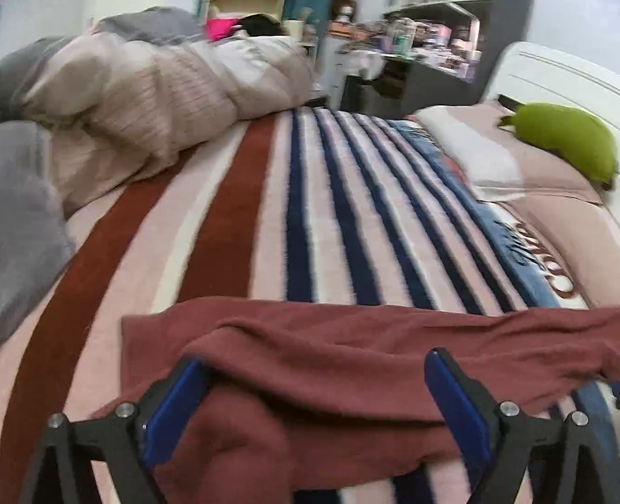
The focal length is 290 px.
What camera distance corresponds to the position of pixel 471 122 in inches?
30.20

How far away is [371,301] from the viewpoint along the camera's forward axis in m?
0.286

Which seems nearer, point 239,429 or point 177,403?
point 177,403

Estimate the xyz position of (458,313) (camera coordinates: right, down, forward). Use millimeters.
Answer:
(158, 63, 267)

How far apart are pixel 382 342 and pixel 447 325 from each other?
0.252ft

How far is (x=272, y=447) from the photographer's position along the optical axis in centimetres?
14.3

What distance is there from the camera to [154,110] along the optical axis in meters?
0.330

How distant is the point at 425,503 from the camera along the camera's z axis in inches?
5.12

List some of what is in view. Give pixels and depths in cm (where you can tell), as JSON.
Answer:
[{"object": "green plush", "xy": [565, 140]}, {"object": "maroon pants", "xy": [366, 353], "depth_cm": 19.2}, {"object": "white headboard", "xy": [598, 99]}, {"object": "striped blanket", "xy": [320, 219], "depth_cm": 38.8}]

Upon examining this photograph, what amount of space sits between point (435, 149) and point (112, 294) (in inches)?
34.34

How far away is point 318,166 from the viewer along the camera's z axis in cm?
52.9

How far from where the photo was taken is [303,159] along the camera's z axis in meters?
0.550

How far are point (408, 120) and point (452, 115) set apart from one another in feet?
0.775

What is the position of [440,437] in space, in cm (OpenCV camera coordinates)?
(9.9, 13.9, 16.4)

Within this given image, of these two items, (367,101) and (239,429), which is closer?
(239,429)

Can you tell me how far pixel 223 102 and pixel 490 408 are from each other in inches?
23.20

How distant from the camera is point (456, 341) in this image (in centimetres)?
24.6

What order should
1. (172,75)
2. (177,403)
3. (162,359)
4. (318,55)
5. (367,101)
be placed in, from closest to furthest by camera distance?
1. (177,403)
2. (162,359)
3. (172,75)
4. (367,101)
5. (318,55)
